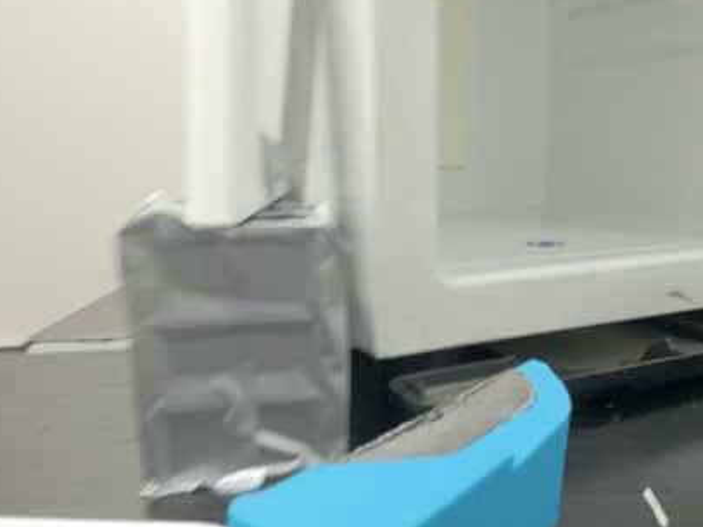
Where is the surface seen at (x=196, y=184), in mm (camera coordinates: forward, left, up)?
(310, 61, 31)

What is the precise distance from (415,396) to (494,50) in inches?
16.72

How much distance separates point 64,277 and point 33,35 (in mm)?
381

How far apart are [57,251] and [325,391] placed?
3.517ft

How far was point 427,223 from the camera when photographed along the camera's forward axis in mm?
358

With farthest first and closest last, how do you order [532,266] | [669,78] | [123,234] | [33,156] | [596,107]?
1. [33,156]
2. [596,107]
3. [669,78]
4. [532,266]
5. [123,234]

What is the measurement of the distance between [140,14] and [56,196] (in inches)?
12.55

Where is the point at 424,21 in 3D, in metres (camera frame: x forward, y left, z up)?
(0.342, -0.033, 0.109)

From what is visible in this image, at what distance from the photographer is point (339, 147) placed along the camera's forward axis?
0.37m

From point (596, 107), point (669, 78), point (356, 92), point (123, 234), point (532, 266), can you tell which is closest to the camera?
point (123, 234)

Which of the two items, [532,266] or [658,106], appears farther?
[658,106]

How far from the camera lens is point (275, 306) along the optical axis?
1.054ft

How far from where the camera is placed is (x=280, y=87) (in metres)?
0.39

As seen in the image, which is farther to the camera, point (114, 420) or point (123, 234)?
point (114, 420)

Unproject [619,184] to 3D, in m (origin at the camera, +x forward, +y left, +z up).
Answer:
(0.607, -0.222, 0.066)

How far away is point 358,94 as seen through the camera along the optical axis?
347 mm

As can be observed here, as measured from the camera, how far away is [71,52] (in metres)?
1.26

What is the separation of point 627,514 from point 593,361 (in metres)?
0.14

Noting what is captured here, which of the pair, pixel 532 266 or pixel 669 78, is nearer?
pixel 532 266

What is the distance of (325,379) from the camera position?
329 millimetres

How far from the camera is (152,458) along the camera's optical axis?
325 millimetres

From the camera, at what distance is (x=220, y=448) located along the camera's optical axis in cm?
32.8

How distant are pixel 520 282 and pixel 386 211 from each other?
0.09m
